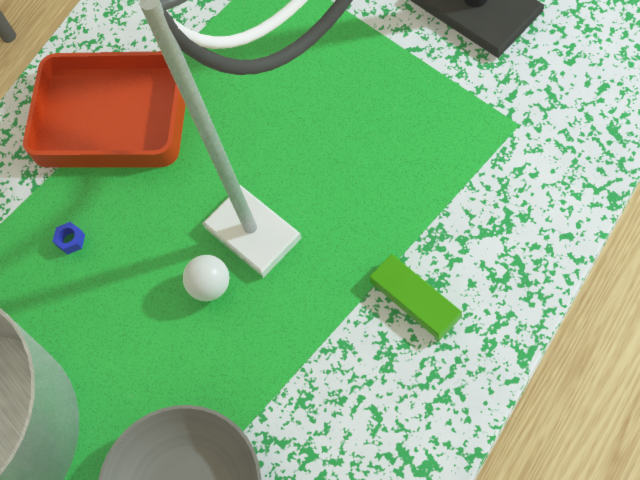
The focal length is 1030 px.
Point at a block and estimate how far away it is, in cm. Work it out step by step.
Position in the image: (415, 297)
Edge pixels: (379, 266), (451, 326)
Apparent size = √((451 - 379)² + (326 - 266)²) = 94 px
Real size ≈ 8.6 cm
Depth = focal length · real size / apparent size = 1030 · 8.6 / 94 = 94.2 cm
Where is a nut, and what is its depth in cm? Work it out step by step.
Position in the image: (66, 231)
Edge pixels: (56, 227), (81, 247)
Apparent size = √((81 - 56)² + (247 - 227)²) = 32 px
Real size ≈ 3.2 cm
Depth = focal length · real size / apparent size = 1030 · 3.2 / 32 = 103.0 cm
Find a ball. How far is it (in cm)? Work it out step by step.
Position in the image: (206, 278)
Edge pixels: (183, 278), (228, 278)
Apparent size = 228 - 183 = 45 px
Real size ≈ 4.1 cm
Depth = focal length · real size / apparent size = 1030 · 4.1 / 45 = 93.8 cm
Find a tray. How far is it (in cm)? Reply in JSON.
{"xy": [104, 111], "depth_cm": 106.4}
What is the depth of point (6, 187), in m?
1.047
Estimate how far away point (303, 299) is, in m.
0.955
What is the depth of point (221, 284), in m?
0.939
